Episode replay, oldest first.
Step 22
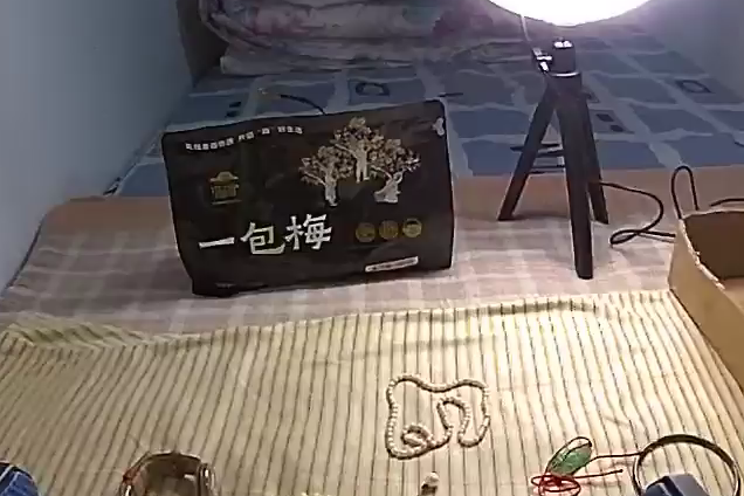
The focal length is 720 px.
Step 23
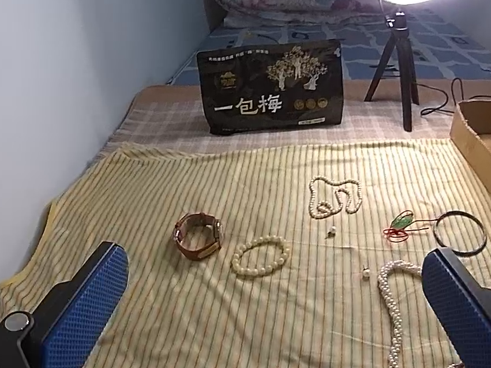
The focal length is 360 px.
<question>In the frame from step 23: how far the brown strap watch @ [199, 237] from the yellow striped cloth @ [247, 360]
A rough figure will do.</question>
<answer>17 cm.</answer>
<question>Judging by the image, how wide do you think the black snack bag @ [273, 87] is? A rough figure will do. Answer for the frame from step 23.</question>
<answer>14 cm.</answer>
